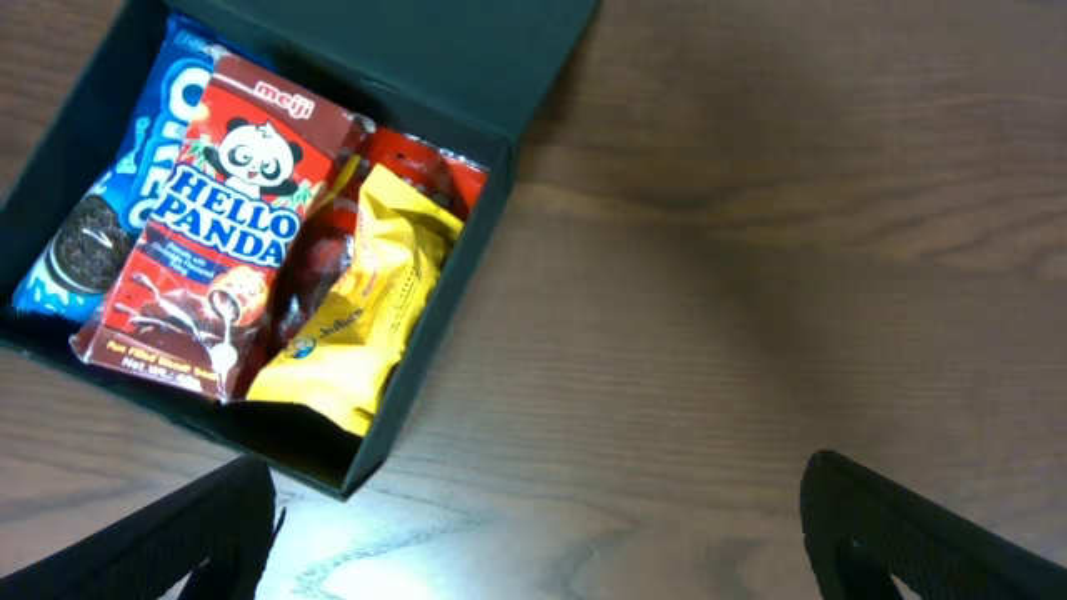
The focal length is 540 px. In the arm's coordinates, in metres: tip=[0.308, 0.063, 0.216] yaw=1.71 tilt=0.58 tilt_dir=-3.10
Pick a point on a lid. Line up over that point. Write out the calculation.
Lid: pixel (502, 32)
Where the gripper would land: (506, 415)
Gap right in the picture ≈ -0.006 m
Gap up in the picture ≈ 0.234 m
Picture right, in the arm's axes = (cos(yaw), sin(yaw)) = (cos(1.71), sin(1.71)) = (-0.139, 0.990)
Picture up, in the arm's axes = (-sin(yaw), cos(yaw)) = (-0.990, -0.139)
Move = gap right × picture right + gap up × picture up = -0.006 × (-0.139, 0.990) + 0.234 × (-0.990, -0.139) = (-0.231, -0.038) m
New position = tip + move = (0.308, 0.063) + (-0.231, -0.038) = (0.077, 0.025) m
Length of the move = √((-0.231)² + (-0.038)²) = 0.234 m
Lined up already (within 0.02 m)? 0.234 ≥ 0.02, so no
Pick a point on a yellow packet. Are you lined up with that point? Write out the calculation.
Yellow packet: pixel (327, 374)
Where the gripper would land: (506, 415)
Gap right in the picture ≈ -0.081 m
Gap up in the picture ≈ 0.022 m
Picture right, in the arm's axes = (cos(yaw), sin(yaw)) = (cos(1.71), sin(1.71)) = (-0.139, 0.990)
Picture up, in the arm's axes = (-sin(yaw), cos(yaw)) = (-0.990, -0.139)
Move = gap right × picture right + gap up × picture up = -0.081 × (-0.139, 0.990) + 0.022 × (-0.990, -0.139) = (-0.011, -0.083) m
New position = tip + move = (0.308, 0.063) + (-0.011, -0.083) = (0.297, -0.020) m
Length of the move = √((-0.011)² + (-0.083)²) = 0.084 m
Lined up (within 0.02 m)? 0.084 ≥ 0.02, so no
